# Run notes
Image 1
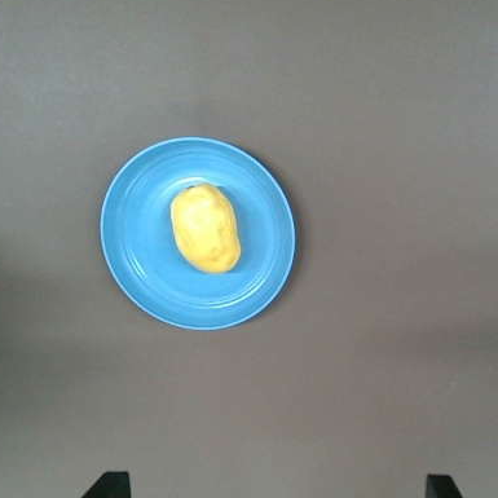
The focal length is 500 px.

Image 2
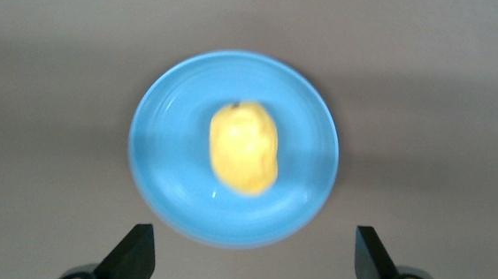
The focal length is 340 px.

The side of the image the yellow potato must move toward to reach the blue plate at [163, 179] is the left.
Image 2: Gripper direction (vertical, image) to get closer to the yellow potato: up.
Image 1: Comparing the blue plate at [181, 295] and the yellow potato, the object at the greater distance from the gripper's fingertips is the blue plate.
